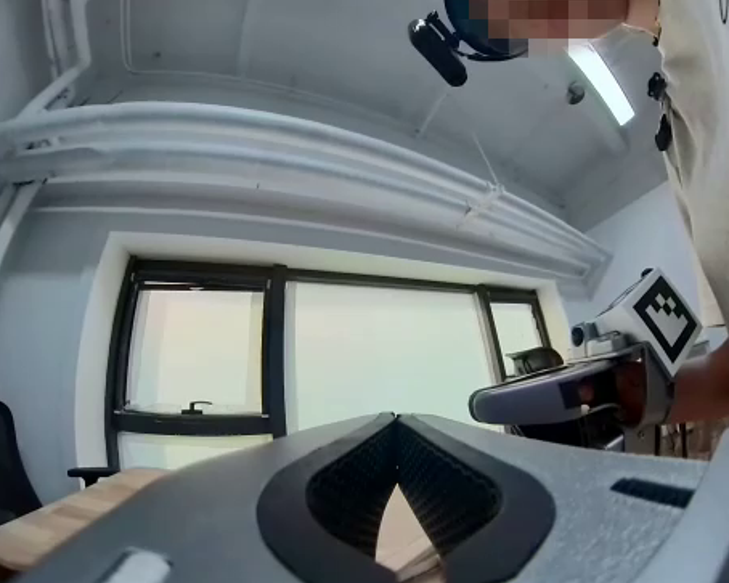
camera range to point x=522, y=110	1.89 m
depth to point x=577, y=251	2.05 m
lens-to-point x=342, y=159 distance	1.11 m
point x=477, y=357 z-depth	1.87 m
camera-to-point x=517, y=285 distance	2.17 m
